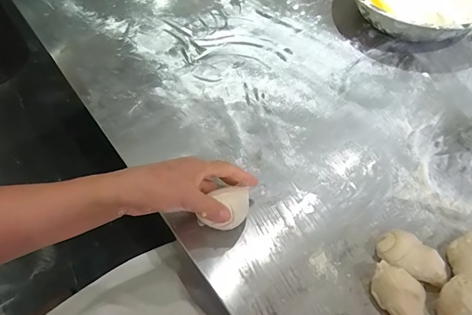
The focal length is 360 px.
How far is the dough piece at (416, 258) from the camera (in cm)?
41.5
